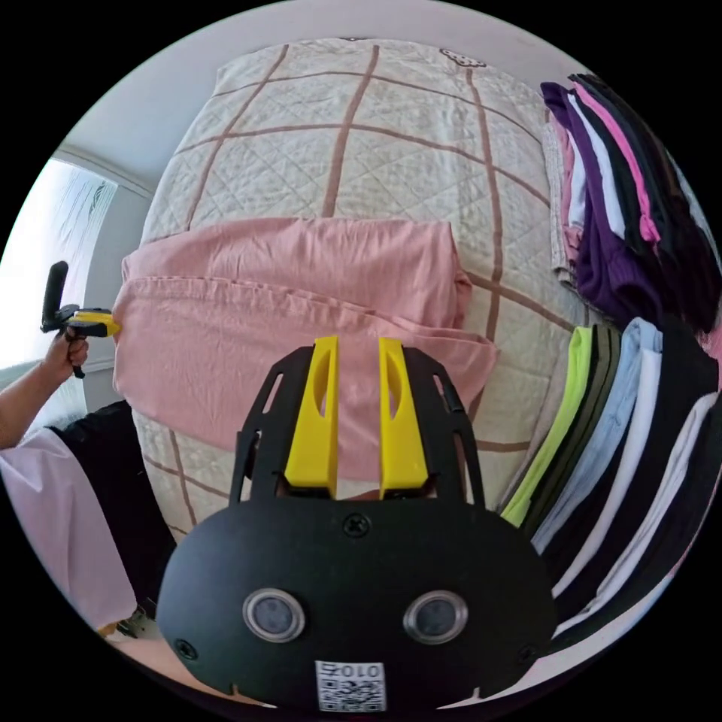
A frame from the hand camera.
Input: How far is point x=189, y=455 to point x=265, y=338, in inches?
Output: 9.5 inches.
Input: which of point x=189, y=455 and point x=190, y=292 does the camera see from farther away
Output: Point x=189, y=455.
Input: For this image, is the camera closer to point x=464, y=316 or not, when compared with point x=351, y=518?
Output: No.
Input: Is the camera closer to point x=265, y=338 than to point x=425, y=264?
Output: No.
